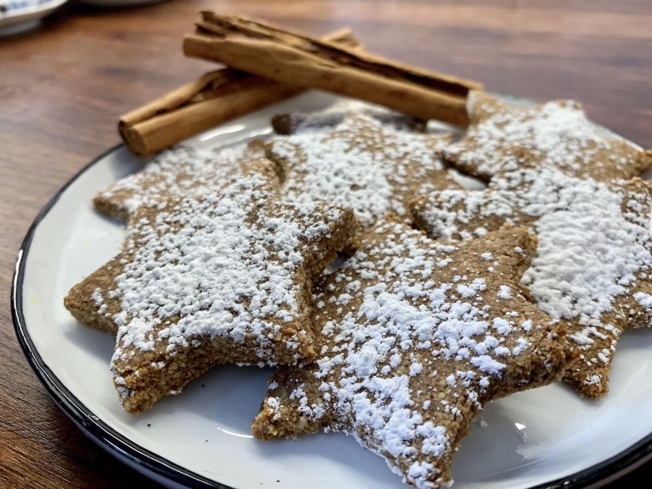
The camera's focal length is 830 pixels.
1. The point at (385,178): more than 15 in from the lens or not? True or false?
false
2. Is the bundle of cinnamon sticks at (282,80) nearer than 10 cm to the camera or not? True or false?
false
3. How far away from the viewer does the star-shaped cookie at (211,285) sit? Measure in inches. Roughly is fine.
6 in from the camera.
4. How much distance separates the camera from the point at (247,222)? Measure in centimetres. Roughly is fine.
17 cm.
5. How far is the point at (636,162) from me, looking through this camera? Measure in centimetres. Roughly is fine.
The camera is 19 cm from the point at (636,162).
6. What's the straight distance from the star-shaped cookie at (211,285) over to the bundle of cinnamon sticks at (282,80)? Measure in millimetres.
Roughly 83 mm in a straight line.
